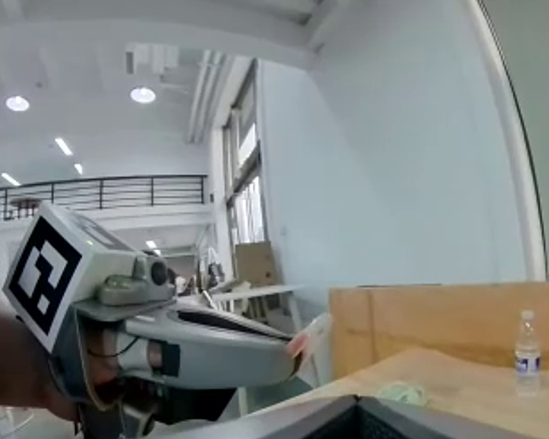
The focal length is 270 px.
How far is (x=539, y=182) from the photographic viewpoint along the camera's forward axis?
0.701 m

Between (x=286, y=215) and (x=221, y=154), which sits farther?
(x=221, y=154)

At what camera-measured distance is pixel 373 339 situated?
123.0 centimetres

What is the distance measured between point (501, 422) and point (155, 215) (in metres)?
7.151

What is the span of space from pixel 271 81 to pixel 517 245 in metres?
3.026

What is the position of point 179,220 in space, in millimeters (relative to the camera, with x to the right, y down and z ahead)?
(-2287, -12, 6753)

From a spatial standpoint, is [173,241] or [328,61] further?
[173,241]

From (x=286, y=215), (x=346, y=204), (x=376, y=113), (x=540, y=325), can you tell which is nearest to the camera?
(x=540, y=325)

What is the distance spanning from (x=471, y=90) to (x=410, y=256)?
29.88 inches

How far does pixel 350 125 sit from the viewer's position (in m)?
1.611

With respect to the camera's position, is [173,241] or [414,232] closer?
[414,232]

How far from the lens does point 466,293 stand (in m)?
0.773

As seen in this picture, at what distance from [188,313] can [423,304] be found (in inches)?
41.33

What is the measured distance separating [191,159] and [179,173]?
468mm

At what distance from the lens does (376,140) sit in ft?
4.497

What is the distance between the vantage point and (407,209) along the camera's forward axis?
45.11 inches

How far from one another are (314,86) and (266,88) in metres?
1.291

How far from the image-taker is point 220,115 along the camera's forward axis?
256.40 inches

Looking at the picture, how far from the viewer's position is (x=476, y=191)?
2.630ft

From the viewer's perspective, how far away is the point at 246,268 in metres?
2.669

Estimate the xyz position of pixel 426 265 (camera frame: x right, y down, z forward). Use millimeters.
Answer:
(646, 184, 1017)

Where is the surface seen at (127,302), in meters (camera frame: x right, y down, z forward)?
(-0.098, 0.049, 0.173)

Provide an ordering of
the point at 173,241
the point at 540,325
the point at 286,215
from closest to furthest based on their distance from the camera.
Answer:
the point at 540,325 < the point at 286,215 < the point at 173,241
